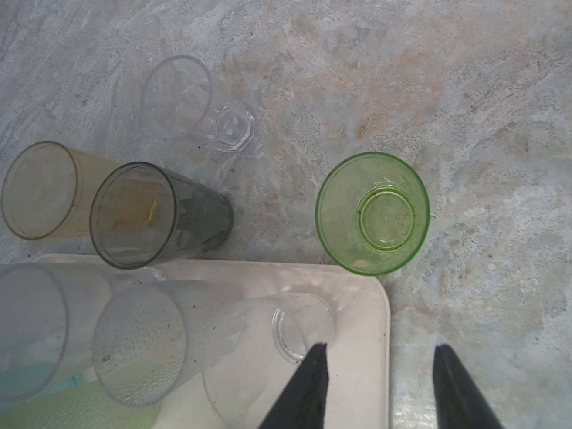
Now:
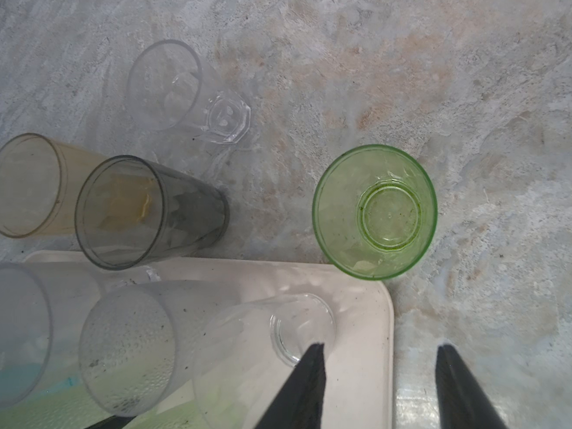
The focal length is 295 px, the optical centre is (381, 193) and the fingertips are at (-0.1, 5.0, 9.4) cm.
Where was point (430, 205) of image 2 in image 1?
[423, 209]
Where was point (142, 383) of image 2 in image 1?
[150, 378]
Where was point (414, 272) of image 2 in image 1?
[409, 272]
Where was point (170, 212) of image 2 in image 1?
[180, 215]
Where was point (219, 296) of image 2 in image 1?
[224, 295]
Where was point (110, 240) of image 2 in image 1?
[121, 242]
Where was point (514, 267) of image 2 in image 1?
[502, 266]
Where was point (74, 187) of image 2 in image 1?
[89, 191]
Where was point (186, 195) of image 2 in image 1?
[194, 199]
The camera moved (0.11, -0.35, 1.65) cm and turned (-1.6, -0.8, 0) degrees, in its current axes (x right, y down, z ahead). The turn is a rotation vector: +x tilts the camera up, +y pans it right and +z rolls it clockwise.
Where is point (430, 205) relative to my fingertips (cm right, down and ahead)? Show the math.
Match in image 1: (423, 209)
Lens distortion: small
Without the rotation = (423, 209) rotated by (1.6, 0.8, 0) degrees = (427, 201)
Shift in y = 201 - 205 = -4 px, too small to triangulate
Depth: about 16.9 cm
Right of the camera = (x - centre x) * depth / focal length = (430 - 381) * 16.9 / 295 = 2.8 cm
Down from the camera = (y - centre y) * depth / focal length = (205 - 193) * 16.9 / 295 = 0.7 cm
Offset = (right, down, depth) - fingertips = (2.8, 0.7, 16.9) - (-0.1, 5.0, 9.4) = (2.9, -4.3, 7.5) cm
Would the fingertips close on that exact spot? no
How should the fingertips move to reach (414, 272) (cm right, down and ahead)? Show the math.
Match in image 1: (409, 272)
Lens distortion: small
Without the rotation = (409, 272) rotated by (1.6, 0.8, 0) degrees = (413, 263)
Shift in y = 263 - 272 = -9 px, too small to triangulate
Depth: about 23.9 cm
Right of the camera: about 2.7 cm
Down from the camera: about 6.1 cm
Offset = (right, down, depth) - fingertips = (2.7, 6.1, 23.9) - (-0.1, 5.0, 9.4) = (2.8, 1.1, 14.5) cm
Would the fingertips close on that exact spot? no
